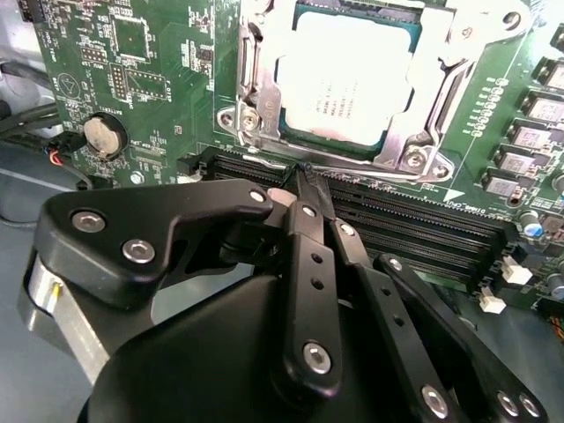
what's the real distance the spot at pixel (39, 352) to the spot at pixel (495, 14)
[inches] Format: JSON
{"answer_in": 7.9}
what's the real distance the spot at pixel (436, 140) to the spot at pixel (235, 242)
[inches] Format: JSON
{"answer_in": 3.4}
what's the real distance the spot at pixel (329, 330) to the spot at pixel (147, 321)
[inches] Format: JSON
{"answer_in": 1.5}
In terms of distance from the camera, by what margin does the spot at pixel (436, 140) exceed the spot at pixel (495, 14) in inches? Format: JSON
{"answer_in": 1.0}
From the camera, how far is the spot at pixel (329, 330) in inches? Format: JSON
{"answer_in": 2.9}
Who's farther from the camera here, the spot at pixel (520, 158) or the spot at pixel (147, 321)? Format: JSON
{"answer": "spot at pixel (520, 158)"}
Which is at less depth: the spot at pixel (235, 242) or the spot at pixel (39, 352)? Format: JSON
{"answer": "spot at pixel (235, 242)"}
